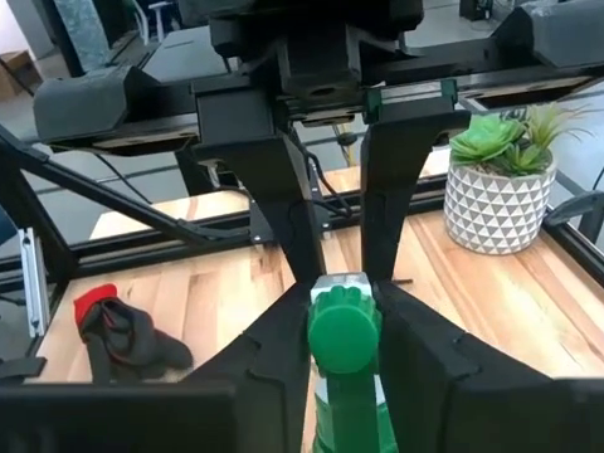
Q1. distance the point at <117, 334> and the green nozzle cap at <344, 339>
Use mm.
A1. 465 millimetres or so.

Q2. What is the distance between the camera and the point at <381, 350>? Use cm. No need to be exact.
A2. Somewhere near 9 centimetres.

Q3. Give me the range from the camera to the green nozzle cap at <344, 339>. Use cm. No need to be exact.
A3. 8 centimetres from the camera.

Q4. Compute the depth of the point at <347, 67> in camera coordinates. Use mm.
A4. Approximately 115 millimetres.

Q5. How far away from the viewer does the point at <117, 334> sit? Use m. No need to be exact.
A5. The point at <117, 334> sits about 0.48 metres away.

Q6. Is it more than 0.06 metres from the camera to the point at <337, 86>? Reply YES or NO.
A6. YES

